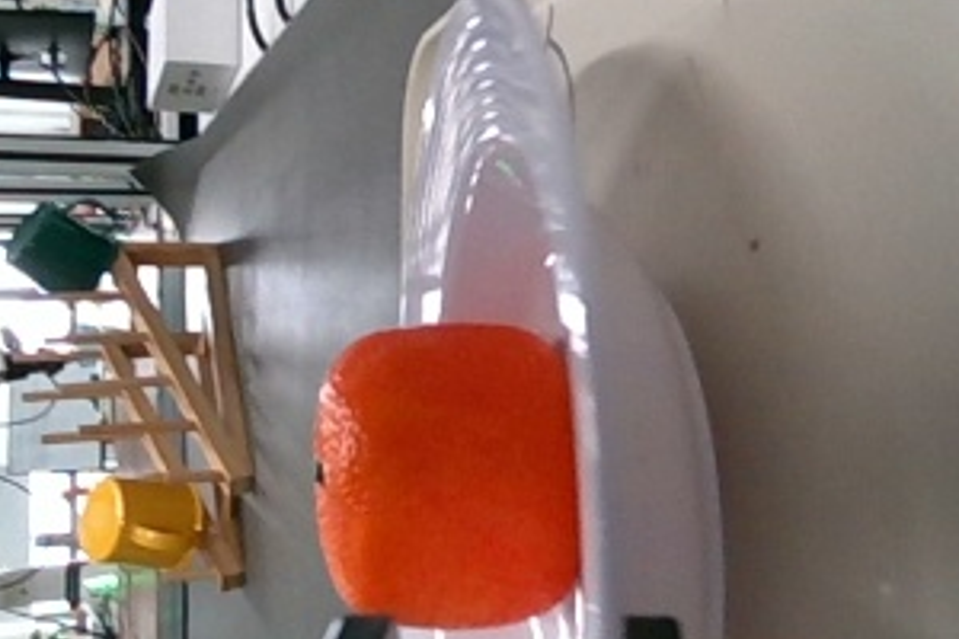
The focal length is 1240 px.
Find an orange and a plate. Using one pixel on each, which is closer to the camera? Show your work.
Orange: at (445, 458), depth ≈ 24.7 cm
Plate: at (503, 241), depth ≈ 28.5 cm
Compare the depths: 24.7 < 28.5
Closer: orange
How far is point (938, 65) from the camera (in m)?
0.177
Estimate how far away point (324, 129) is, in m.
0.636
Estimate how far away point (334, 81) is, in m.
0.611
